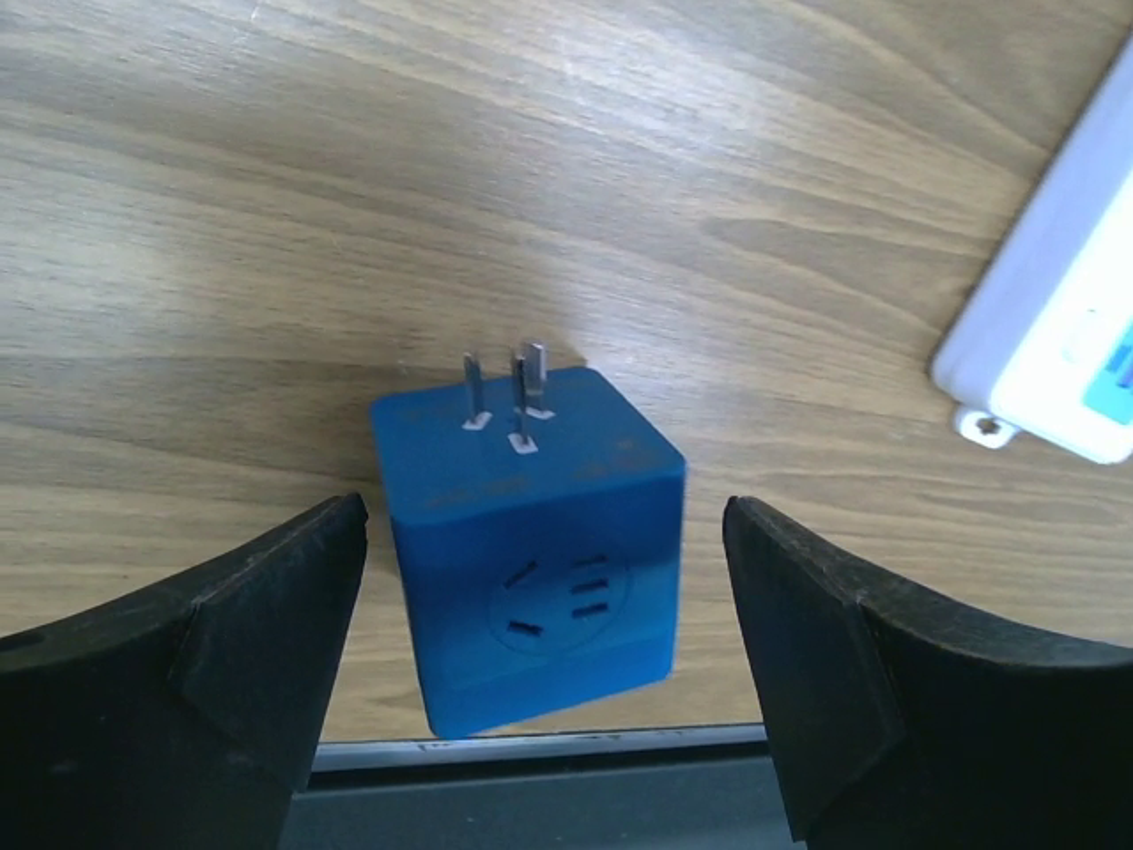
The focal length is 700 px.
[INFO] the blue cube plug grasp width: 2 inches
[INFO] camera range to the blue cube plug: 5 inches
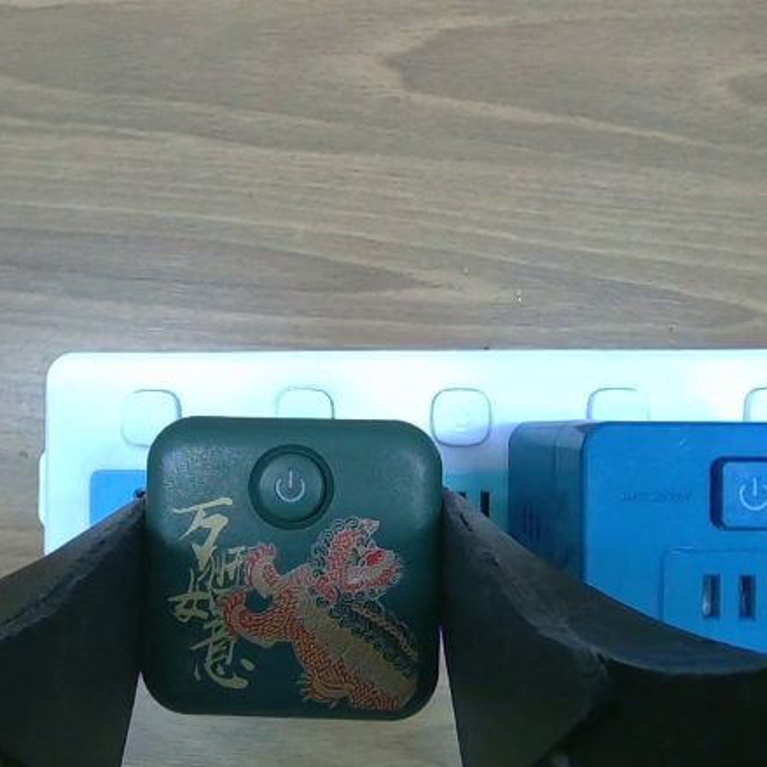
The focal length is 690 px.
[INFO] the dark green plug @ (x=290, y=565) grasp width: 2 inches
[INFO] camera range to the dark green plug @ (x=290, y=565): 5 inches
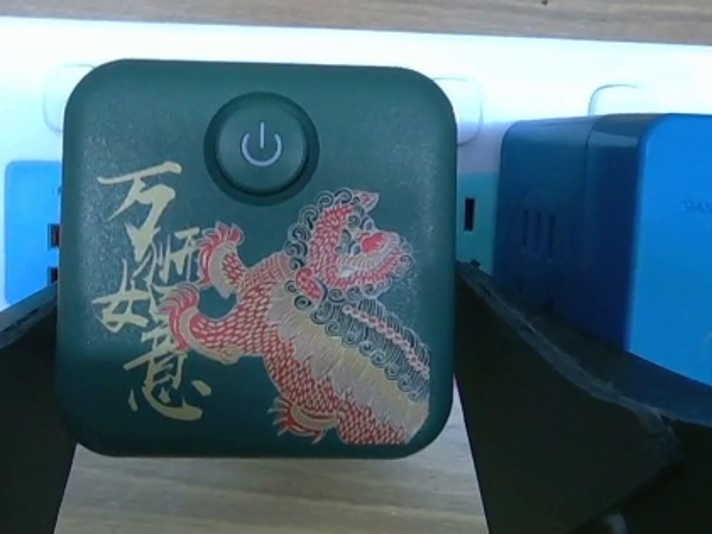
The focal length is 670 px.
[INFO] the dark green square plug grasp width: 2 inches
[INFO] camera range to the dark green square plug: 4 inches
